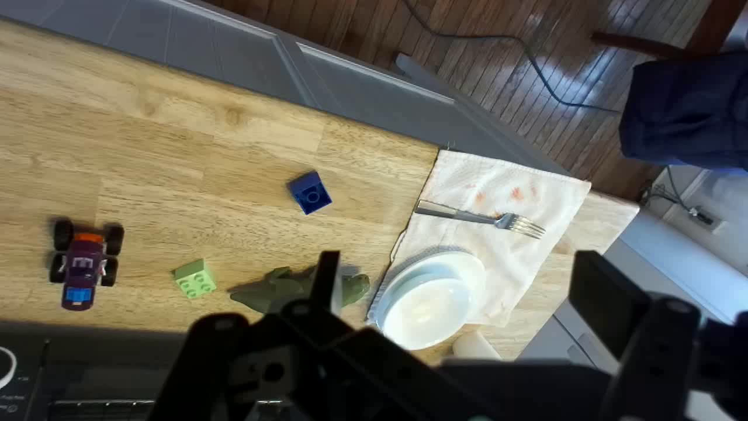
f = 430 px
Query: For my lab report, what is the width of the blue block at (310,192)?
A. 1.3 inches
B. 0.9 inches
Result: A
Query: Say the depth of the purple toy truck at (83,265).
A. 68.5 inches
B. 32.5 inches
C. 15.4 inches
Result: C
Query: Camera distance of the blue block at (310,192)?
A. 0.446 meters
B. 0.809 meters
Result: A
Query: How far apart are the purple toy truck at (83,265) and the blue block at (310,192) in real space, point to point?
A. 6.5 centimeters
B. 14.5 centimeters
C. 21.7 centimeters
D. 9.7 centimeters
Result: C
